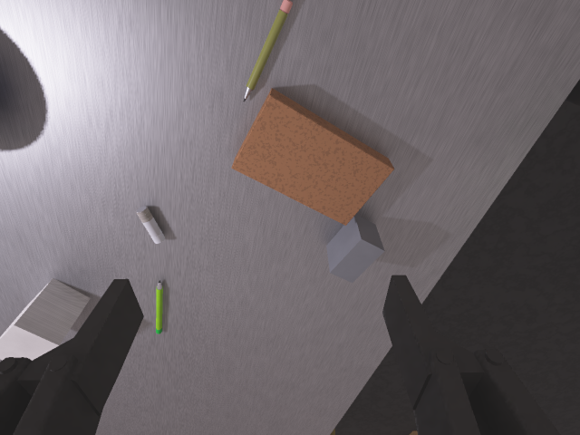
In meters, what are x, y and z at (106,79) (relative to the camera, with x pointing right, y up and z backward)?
(-0.179, 0.134, -0.313)

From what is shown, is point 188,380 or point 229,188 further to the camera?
point 188,380

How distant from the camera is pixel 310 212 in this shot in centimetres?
40.0

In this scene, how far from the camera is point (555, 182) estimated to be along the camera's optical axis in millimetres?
1160

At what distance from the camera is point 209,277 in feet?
1.54

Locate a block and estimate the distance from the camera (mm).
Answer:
(353, 248), 367 mm

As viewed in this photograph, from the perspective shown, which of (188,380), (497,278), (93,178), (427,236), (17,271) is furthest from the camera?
(497,278)

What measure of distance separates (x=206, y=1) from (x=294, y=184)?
7.20 inches

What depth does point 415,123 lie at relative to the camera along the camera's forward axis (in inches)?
13.17

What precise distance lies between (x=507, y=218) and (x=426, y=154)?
3.747ft

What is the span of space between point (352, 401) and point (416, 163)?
1.793ft

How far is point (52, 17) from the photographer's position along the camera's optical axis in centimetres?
28.4

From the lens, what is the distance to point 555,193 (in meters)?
1.19

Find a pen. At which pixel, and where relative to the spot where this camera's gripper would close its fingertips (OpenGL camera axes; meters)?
[268,46], offset (-0.008, 0.186, -0.154)

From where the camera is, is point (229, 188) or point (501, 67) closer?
point (501, 67)

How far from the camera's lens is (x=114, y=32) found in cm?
28.9

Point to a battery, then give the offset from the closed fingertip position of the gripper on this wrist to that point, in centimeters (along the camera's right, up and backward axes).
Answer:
(150,224), offset (-16.1, 2.4, -26.5)

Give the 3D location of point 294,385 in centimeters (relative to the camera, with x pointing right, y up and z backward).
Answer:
(1.0, -33.6, -64.2)

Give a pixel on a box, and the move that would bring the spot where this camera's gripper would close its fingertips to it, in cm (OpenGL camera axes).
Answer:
(310, 159), offset (3.2, 9.2, -19.7)

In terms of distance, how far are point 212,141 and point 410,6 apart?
0.22 m

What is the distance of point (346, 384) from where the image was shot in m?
0.64
